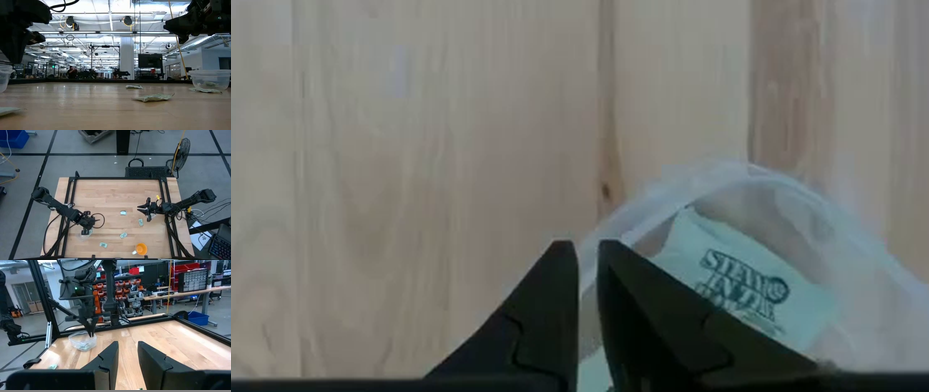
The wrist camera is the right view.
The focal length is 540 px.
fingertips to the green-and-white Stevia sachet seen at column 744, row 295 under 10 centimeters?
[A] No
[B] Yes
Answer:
B
